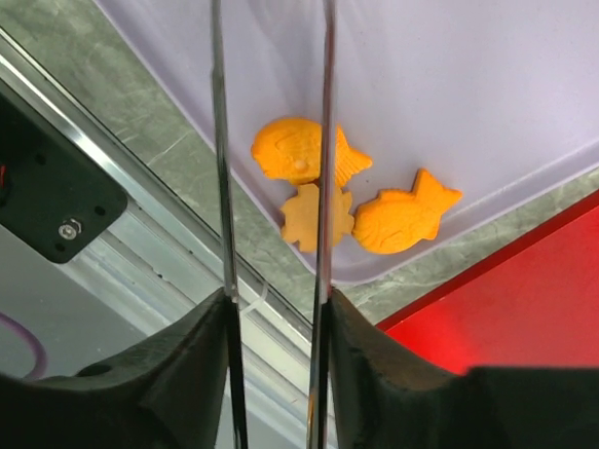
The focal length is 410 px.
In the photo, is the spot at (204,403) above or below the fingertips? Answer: Below
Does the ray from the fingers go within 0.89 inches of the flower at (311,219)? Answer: Nope
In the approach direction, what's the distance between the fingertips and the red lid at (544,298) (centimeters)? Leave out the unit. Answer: 6.9
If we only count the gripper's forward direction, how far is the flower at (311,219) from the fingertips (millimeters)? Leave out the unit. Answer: 76
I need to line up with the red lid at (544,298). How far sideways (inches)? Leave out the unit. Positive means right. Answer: 7.0
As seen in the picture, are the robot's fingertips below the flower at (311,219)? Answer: Yep
